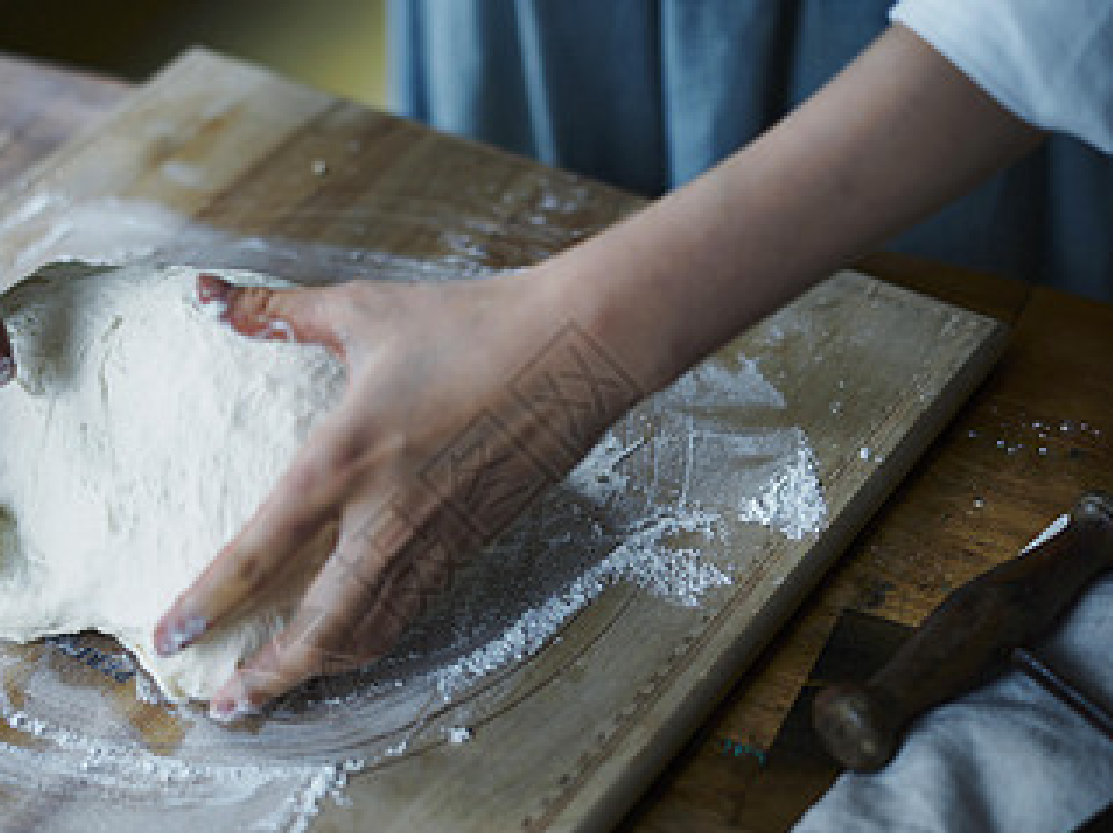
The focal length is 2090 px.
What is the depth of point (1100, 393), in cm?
88.3
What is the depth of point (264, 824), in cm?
74.7
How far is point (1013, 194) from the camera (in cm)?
99.4
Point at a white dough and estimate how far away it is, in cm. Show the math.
Pixel: (120, 460)
Endpoints: (40, 635), (194, 271)
Apparent span = √((194 − 40)² + (635 − 271)²) = 395 px
Real span ≈ 15.0 cm
Depth = focal length × real span / apparent span = 2090 × 15.0 / 395 = 79.4 cm
